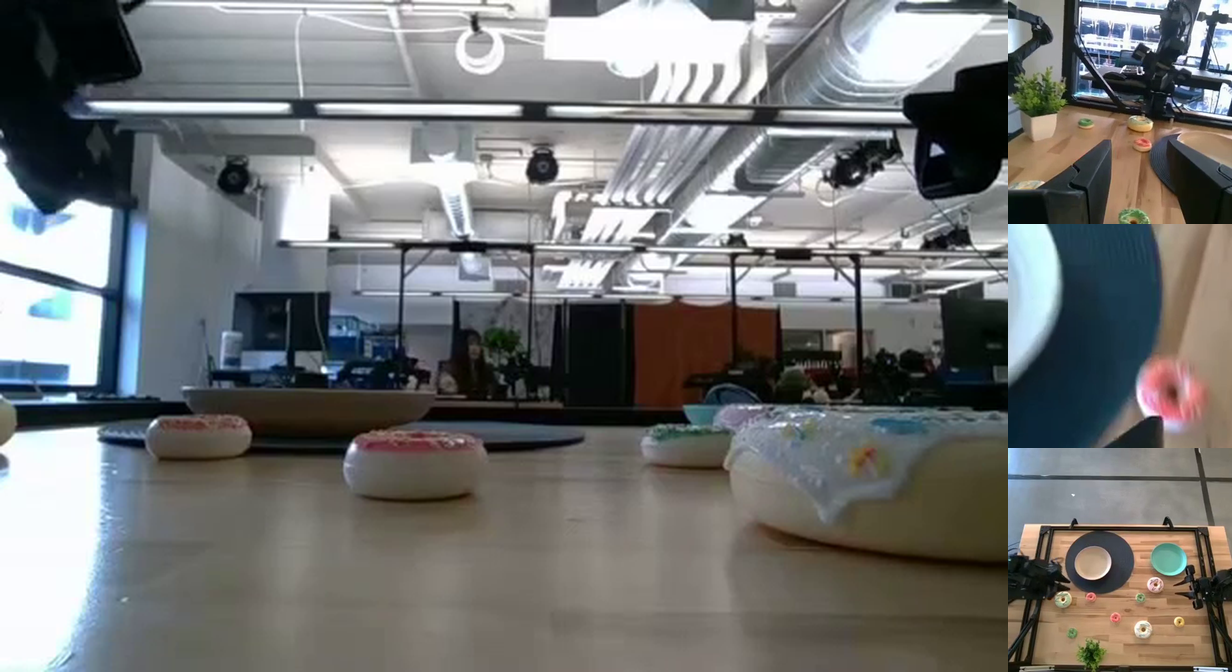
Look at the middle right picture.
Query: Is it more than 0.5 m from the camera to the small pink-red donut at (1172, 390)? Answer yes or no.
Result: No
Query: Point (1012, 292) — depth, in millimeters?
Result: 278
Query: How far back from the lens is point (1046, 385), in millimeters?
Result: 267
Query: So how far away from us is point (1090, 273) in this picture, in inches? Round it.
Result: 12
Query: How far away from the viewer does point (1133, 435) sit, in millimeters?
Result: 93
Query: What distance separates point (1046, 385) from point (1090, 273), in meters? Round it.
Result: 0.09
